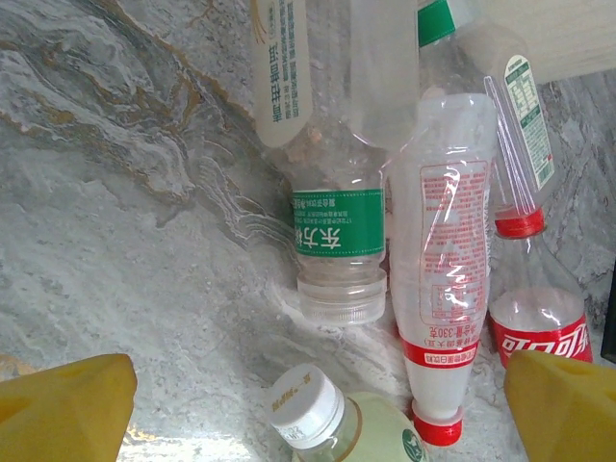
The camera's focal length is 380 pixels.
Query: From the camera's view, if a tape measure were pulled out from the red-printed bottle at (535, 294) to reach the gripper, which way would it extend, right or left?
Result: left
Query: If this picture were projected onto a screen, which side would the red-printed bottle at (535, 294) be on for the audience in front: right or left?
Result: right
